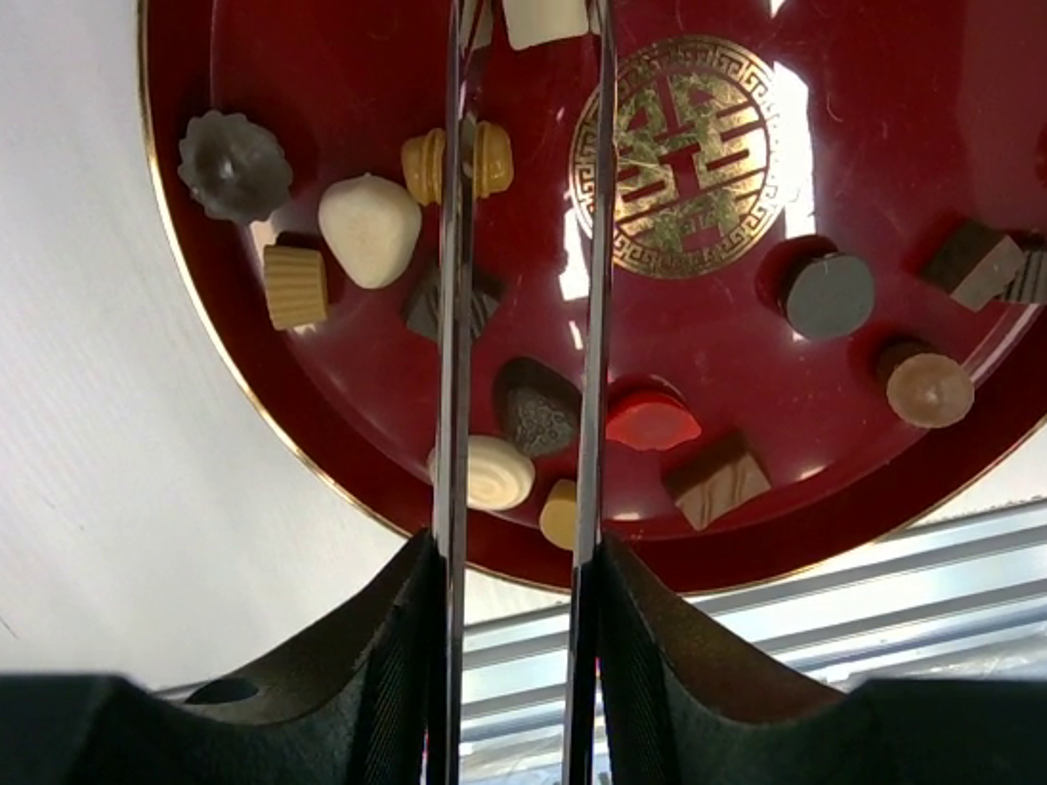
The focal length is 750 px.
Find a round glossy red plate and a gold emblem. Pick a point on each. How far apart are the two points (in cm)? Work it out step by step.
Round glossy red plate: at (793, 128), depth ≈ 22.5 cm
Gold emblem: at (696, 132), depth ≈ 22.5 cm
Offset across the image ≈ 3.0 cm
Depth offset = 22.5 − 22.5 = 0.0 cm
Straight-line distance = √(offset across the image² + depth offset²) = √(3.0² + 0.0²) = 3.0 cm
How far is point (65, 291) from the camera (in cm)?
24.1
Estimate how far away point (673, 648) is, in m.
0.090
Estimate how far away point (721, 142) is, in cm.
22.6
